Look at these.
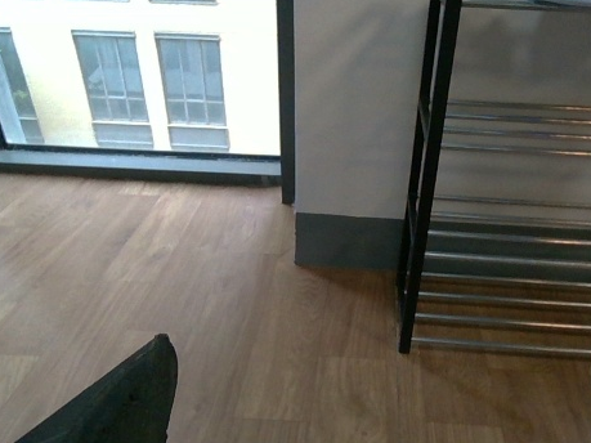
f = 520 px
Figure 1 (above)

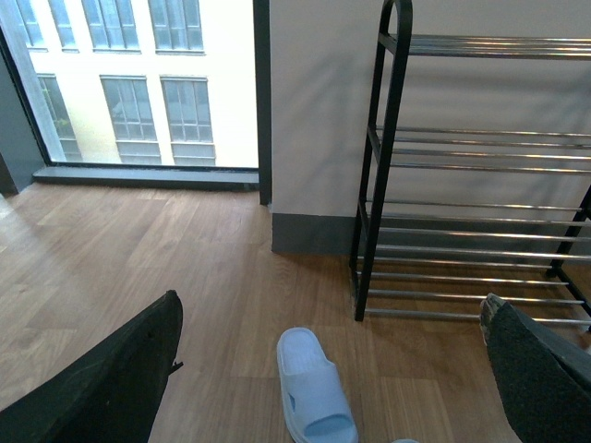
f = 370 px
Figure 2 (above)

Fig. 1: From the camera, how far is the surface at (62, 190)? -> Close to 130.7 centimetres.
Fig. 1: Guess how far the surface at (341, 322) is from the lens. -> 84.8 centimetres.
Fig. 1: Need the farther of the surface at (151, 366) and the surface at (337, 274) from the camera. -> Farther: the surface at (337, 274)
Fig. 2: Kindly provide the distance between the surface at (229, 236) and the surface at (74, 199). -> roughly 60.8 centimetres
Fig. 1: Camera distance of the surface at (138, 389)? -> Depth: 8.4 centimetres.
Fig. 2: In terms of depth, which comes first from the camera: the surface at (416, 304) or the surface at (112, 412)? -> The surface at (112, 412) is nearer the lens.
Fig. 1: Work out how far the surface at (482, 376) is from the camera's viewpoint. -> Somewhere near 72.9 centimetres.
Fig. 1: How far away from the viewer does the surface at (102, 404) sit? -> Roughly 7.8 centimetres from the viewpoint.
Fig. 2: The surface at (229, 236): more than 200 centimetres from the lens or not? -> no
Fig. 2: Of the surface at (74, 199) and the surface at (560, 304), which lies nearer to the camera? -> Looks like the surface at (560, 304).
